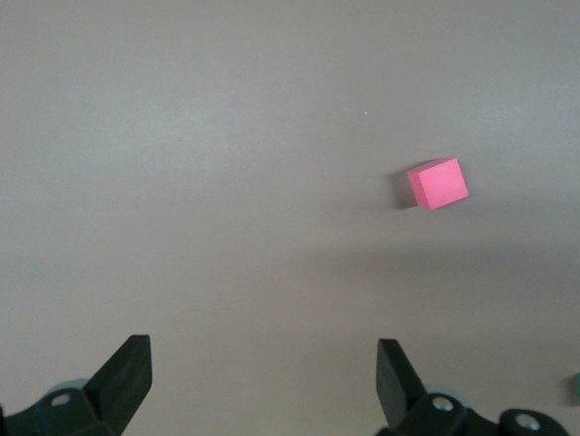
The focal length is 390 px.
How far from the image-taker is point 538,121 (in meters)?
0.60

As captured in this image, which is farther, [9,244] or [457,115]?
[9,244]

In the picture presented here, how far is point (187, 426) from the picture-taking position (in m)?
0.69

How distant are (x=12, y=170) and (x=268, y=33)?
47.8 centimetres

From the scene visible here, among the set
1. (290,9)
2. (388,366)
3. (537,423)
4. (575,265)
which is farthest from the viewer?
(575,265)

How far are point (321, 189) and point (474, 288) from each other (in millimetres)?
306

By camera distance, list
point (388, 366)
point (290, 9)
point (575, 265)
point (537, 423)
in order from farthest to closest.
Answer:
point (575, 265) > point (290, 9) > point (388, 366) > point (537, 423)

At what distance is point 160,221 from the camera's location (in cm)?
63.9

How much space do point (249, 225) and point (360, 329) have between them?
0.848 feet

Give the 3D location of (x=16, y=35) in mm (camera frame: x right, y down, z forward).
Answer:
(-434, -290, 601)

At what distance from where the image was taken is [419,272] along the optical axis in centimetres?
64.1

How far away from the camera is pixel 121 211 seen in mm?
638

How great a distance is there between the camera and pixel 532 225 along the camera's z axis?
62.4 cm

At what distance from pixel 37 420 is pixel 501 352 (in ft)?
2.38

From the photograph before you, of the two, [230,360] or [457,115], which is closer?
[457,115]

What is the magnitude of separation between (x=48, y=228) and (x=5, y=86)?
238mm

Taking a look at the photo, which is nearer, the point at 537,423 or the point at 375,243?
the point at 537,423

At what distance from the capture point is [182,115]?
0.61 m

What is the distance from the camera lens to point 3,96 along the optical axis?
0.62 m

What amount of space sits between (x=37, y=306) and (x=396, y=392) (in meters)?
0.73

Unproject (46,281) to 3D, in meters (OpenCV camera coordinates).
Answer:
(-0.422, 0.110, 0.660)

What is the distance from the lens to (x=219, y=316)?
0.66 m

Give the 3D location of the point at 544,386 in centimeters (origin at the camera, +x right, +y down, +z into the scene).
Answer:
(44.1, 29.2, 66.4)
